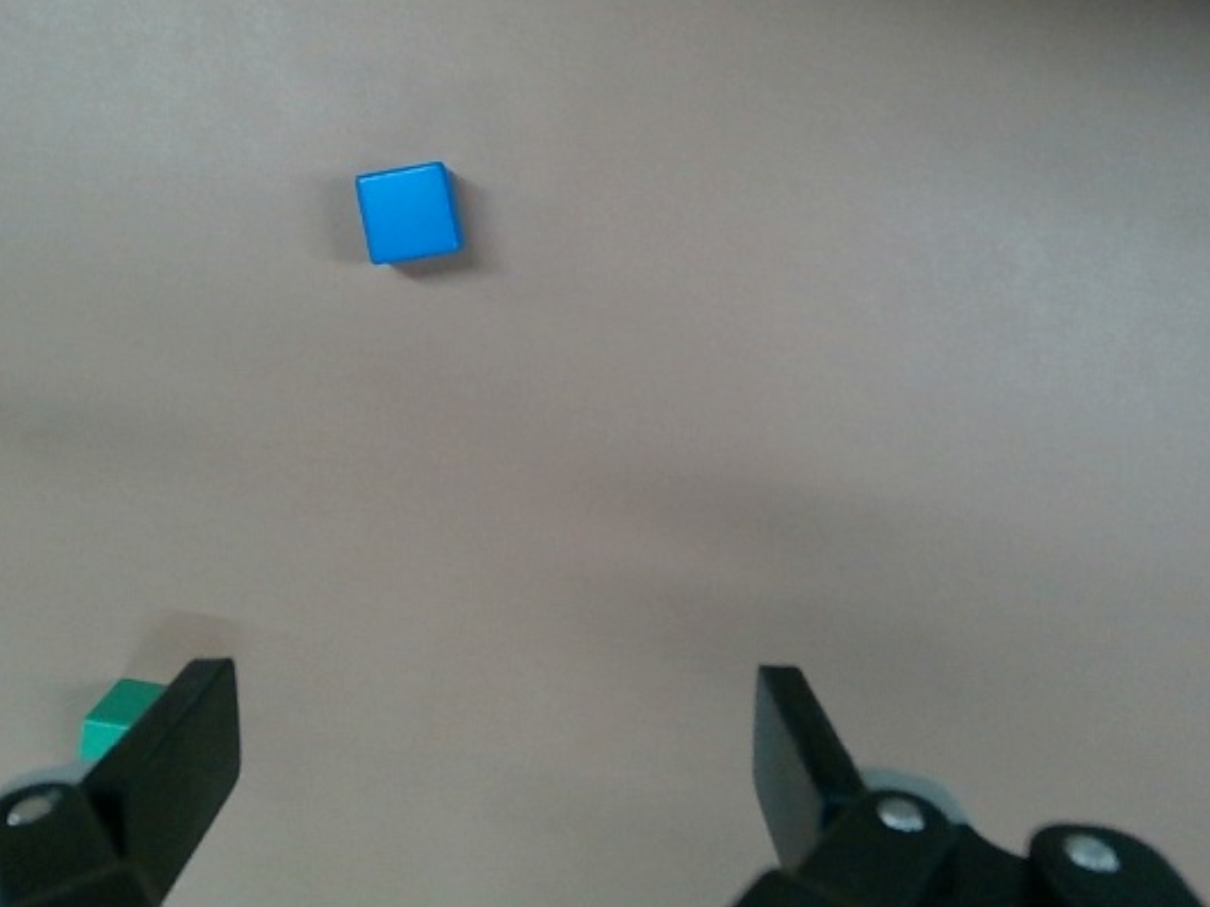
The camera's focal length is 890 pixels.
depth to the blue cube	19.2 in
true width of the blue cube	2.2 in
